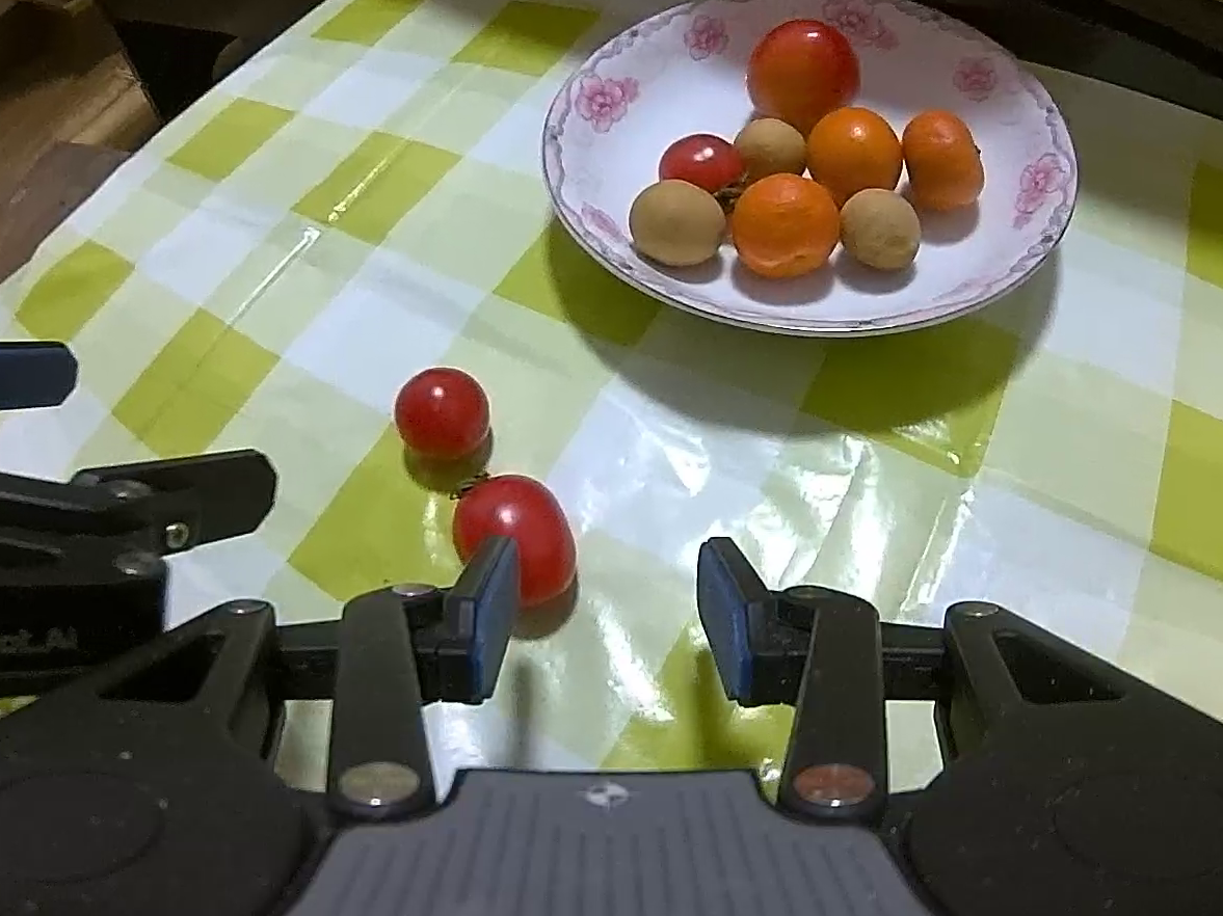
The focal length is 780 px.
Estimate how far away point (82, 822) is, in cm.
4.2
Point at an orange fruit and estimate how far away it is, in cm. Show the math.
Location: (787, 223)
Edges: (729, 225), (839, 225)
Apparent size = 839 - 729 = 110 px
Real size ≈ 3.3 cm
Depth = focal length × real size / apparent size = 780 × 3.3 / 110 = 23.4 cm
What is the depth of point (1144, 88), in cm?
24.0
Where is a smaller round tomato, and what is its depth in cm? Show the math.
Location: (700, 158)
Edges: (665, 151), (743, 172)
Apparent size = √((743 - 665)² + (172 - 151)²) = 81 px
Real size ≈ 2.7 cm
Depth = focal length × real size / apparent size = 780 × 2.7 / 81 = 26.0 cm
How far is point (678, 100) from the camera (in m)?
0.293
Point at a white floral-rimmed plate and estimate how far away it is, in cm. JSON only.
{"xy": [671, 78], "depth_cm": 29.4}
